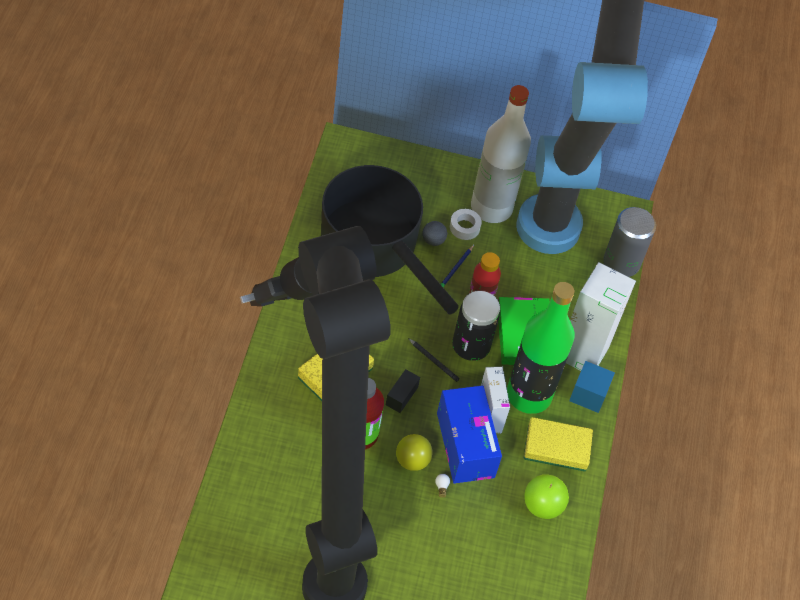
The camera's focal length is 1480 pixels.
<question>What's the camera's distance to the block at pixel (x=402, y=391)?</question>
<answer>Roughly 236cm.</answer>
<question>Estimate depth: the point at (x=398, y=195).</question>
<answer>Roughly 257cm.</answer>
<question>Is the sponge at pixel (x=558, y=444) nearer to the point the photo was taken from than the point at (x=784, y=463)? Return a boolean.</question>
<answer>True</answer>
